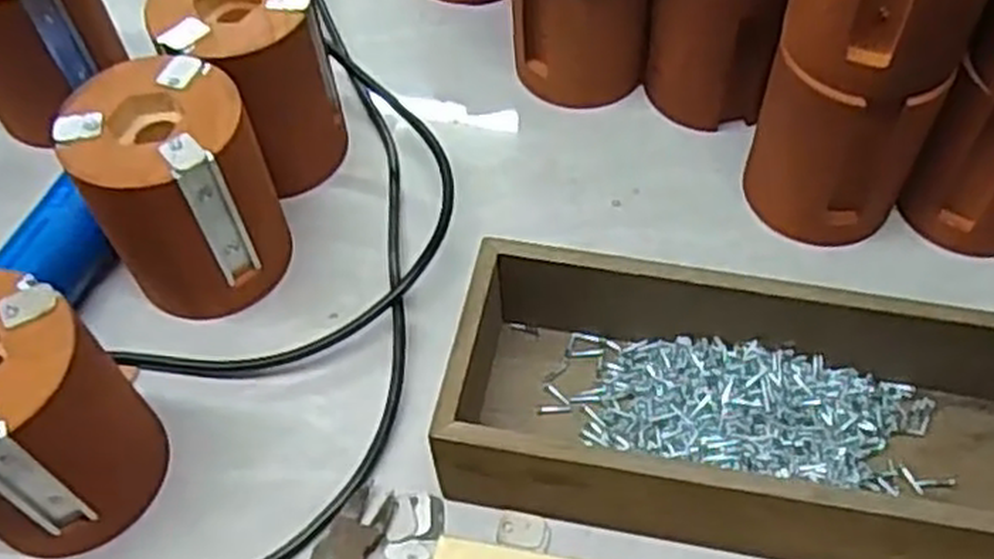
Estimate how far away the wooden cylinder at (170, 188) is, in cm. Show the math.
Endpoints: (111, 67), (259, 300)
Physical span ≈ 13.0 cm
Span in pixels = √((259 - 111)² + (300 - 67)²) = 276 px
Focal length ≈ 920 px
Distance from the camera = focal length × physical span / span in pixels = 920 × 13.0 / 276 = 43.3 cm
